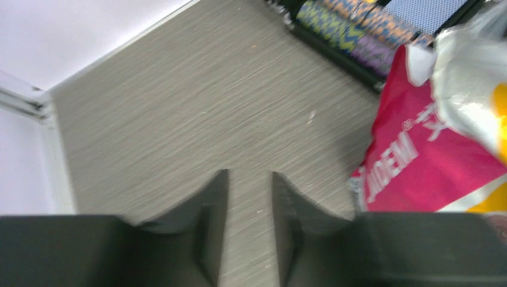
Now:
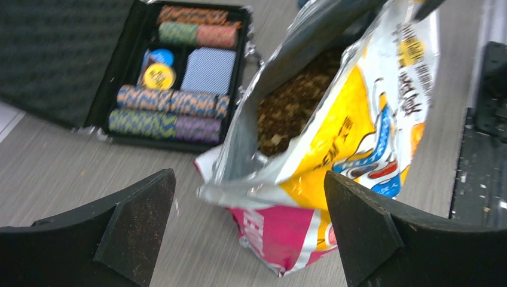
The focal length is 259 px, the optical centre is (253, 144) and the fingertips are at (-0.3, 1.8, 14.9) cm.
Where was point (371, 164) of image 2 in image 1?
out of view
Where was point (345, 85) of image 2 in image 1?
out of view
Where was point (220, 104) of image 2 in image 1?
[418, 41]
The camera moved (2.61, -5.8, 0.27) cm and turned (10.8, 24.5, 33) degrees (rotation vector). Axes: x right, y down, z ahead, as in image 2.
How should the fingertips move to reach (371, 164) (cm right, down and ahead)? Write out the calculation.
In image 1: out of view, so can't triangulate
Depth ≈ 19.8 cm
Right of the camera = (x − centre x) × depth ÷ focal length = (371 − 253) × 19.8 ÷ 259 = 9.0 cm
Down from the camera = (y − centre y) × depth ÷ focal length = (164 − 144) × 19.8 ÷ 259 = 1.5 cm
Offset = (right, down, depth) − fingertips = (9.0, 1.5, 19.8) − (-0.3, 1.8, 14.9) = (9.3, -0.3, 4.9) cm
Is that point where the fingertips would close? no
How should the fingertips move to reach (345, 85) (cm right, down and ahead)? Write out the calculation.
In image 1: out of view, so can't triangulate
Depth ≈ 16.3 cm
Right of the camera = (x − centre x) × depth ÷ focal length = (345 − 253) × 16.3 ÷ 259 = 5.8 cm
Down from the camera = (y − centre y) × depth ÷ focal length = (85 − 144) × 16.3 ÷ 259 = -3.7 cm
Offset = (right, down, depth) − fingertips = (5.8, -3.7, 16.3) − (-0.3, 1.8, 14.9) = (6.1, -5.5, 1.4) cm
Is that point where the fingertips would close? no
